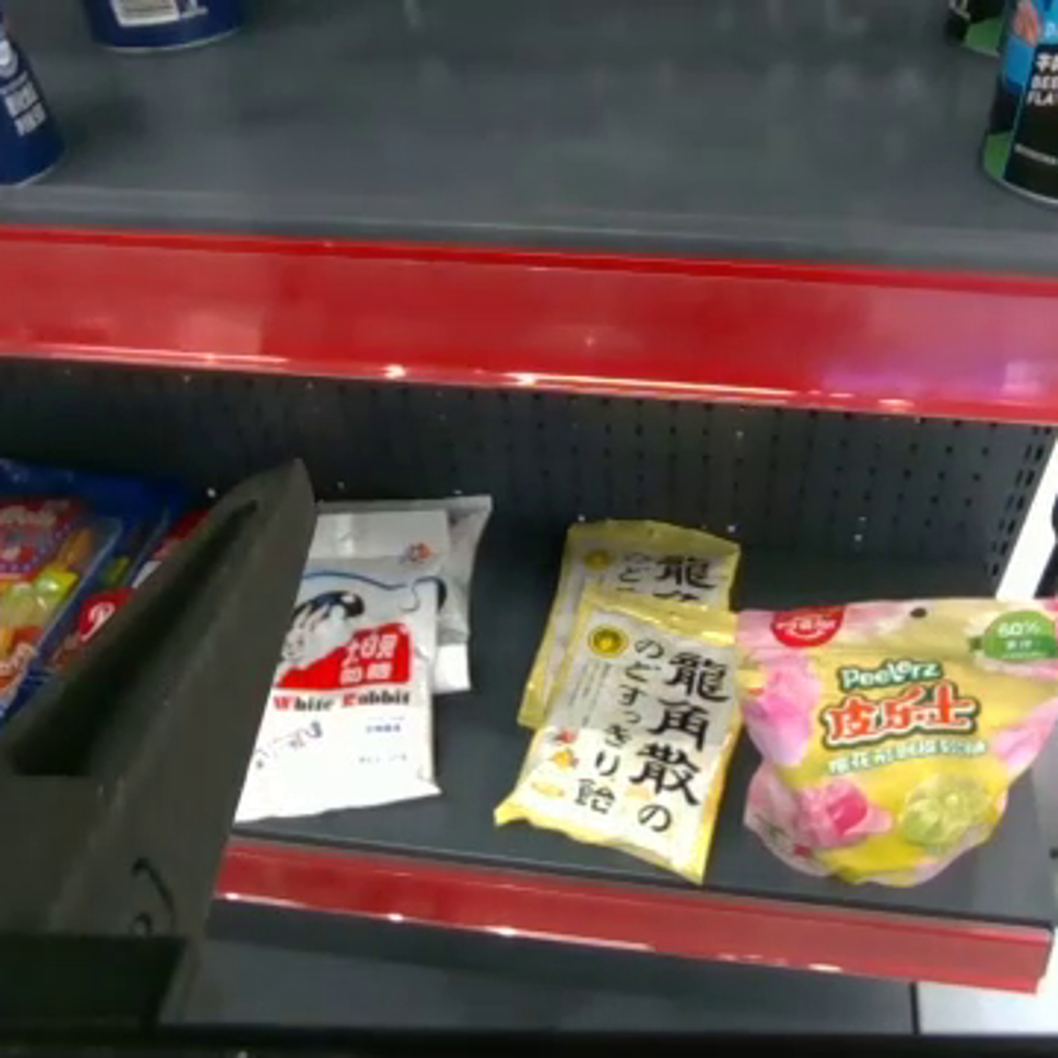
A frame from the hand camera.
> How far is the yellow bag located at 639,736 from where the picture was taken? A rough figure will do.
62 cm
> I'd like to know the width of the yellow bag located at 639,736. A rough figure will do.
12 cm
